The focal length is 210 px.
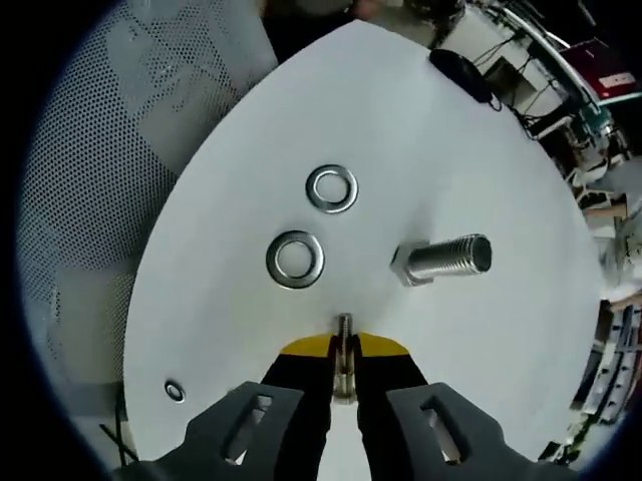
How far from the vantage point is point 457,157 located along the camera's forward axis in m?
0.173

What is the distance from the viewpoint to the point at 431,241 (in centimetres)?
15.2

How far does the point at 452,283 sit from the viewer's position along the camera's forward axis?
149 mm

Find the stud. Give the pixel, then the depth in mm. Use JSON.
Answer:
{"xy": [441, 260], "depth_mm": 100}

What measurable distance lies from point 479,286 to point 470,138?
0.161 metres

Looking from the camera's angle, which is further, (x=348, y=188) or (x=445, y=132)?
(x=445, y=132)

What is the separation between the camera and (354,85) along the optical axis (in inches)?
6.55

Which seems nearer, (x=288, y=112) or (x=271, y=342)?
(x=271, y=342)

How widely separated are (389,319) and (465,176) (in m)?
0.150

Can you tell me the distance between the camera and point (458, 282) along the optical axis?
0.494 feet

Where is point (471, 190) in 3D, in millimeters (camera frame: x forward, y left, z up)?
(169, -130, 48)

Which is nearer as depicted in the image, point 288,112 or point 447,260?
point 447,260

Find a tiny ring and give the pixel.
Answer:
(175, 389)

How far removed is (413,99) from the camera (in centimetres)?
17.7

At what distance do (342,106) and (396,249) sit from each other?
0.129 meters

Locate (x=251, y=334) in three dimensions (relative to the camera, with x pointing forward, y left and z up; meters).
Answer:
(0.119, 0.054, -0.060)

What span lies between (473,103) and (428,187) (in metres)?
0.198

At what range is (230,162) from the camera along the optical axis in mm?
135

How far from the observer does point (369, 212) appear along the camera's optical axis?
0.478 feet
